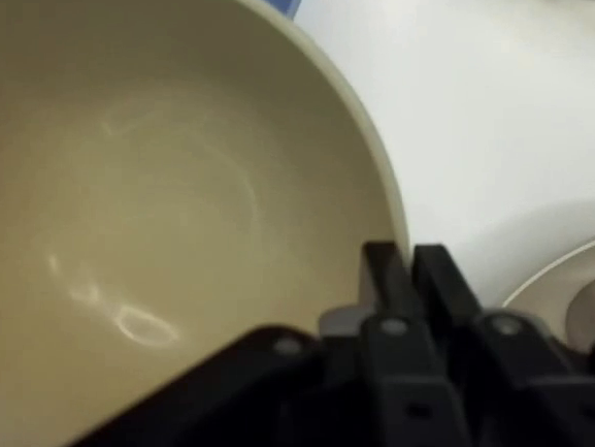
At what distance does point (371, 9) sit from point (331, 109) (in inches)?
6.83

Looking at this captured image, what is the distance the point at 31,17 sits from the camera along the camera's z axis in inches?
7.57

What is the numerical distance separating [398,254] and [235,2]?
0.071 m

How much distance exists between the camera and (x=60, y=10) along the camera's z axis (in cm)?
19.4

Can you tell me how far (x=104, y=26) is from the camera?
0.204 metres

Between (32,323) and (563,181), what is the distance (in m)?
0.256

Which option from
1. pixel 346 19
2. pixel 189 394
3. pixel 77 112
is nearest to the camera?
pixel 189 394

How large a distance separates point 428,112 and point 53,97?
0.191 metres

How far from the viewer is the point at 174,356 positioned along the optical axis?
0.841 ft

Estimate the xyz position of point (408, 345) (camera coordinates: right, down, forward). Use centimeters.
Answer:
(1.8, 2.0, 12.3)

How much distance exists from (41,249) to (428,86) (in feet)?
0.644

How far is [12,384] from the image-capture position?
230 millimetres

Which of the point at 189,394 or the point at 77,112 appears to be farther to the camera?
the point at 77,112

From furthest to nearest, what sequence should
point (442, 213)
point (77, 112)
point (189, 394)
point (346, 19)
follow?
point (442, 213)
point (346, 19)
point (77, 112)
point (189, 394)

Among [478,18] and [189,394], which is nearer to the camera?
[189,394]

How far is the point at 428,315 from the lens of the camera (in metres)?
0.150

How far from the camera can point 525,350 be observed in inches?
4.82

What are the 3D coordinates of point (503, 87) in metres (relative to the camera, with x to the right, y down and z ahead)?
(0.097, -0.064, 0.359)

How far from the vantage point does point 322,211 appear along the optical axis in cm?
22.9

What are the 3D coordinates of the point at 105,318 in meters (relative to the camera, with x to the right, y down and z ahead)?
(-0.065, 0.032, 0.256)

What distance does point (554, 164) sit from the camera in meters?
0.369

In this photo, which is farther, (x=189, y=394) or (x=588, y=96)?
(x=588, y=96)

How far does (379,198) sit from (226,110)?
6.5 cm
